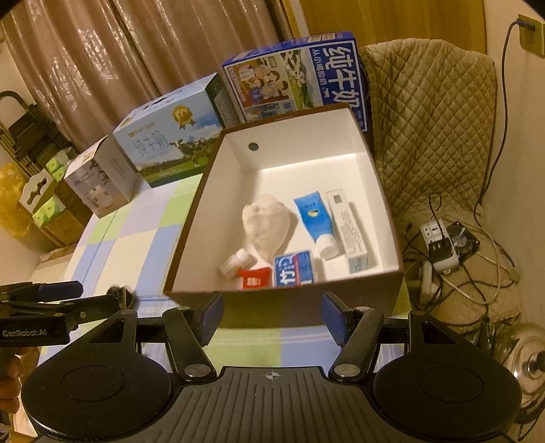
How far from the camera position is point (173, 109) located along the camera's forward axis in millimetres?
465

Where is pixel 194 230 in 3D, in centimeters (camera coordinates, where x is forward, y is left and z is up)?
(33.2, 10.5, 0.9)

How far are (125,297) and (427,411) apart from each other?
47.3 centimetres

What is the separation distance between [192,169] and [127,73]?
3.863ft

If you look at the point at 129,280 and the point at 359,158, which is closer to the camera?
the point at 359,158

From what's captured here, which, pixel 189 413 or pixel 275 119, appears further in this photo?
pixel 275 119

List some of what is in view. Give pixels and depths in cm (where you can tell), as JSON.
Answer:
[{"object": "small white bottle", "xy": [235, 262], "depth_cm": 37.5}, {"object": "red sachet", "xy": [255, 278], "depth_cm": 36.1}, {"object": "quilted chair", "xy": [429, 129], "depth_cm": 52.4}, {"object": "blue tube", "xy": [314, 217], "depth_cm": 40.0}, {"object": "long white carton", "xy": [348, 232], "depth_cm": 32.8}, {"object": "metal pot", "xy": [522, 359]}]

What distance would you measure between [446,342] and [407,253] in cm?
67.0

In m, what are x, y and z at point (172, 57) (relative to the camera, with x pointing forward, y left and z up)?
(1.111, 0.570, 1.026)

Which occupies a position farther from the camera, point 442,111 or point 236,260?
point 442,111

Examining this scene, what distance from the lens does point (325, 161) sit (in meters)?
0.490

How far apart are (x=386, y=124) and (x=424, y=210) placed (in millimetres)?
327

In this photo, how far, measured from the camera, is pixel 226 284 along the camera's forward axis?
14.72 inches

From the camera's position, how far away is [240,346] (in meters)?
0.315

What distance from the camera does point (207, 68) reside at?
3.917ft

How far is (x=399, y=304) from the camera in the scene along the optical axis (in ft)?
0.933

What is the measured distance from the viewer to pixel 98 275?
500 millimetres

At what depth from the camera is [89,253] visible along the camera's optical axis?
0.565m
